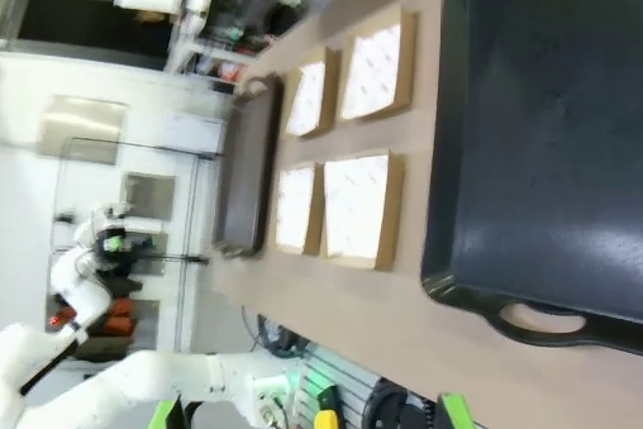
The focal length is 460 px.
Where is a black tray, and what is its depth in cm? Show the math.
Position in the image: (252, 128)
Edge pixels: (235, 255), (258, 79)
Size in pixels = √((258 - 235)² + (255 - 79)²) = 177 px
Physical size ≈ 40.1 cm
Depth = focal length · physical size / size in pixels = 460 · 40.1 / 177 = 104.2 cm
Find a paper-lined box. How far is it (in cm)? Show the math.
Position in the image: (300, 199)
Edge pixels: (296, 254), (303, 164)
Size in pixels = √((303 - 296)² + (254 - 164)²) = 90 px
Physical size ≈ 15.0 cm
Depth = focal length · physical size / size in pixels = 460 · 15.0 / 90 = 76.7 cm
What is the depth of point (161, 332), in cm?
418.3
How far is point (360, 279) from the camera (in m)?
0.611
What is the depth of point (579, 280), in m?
0.324
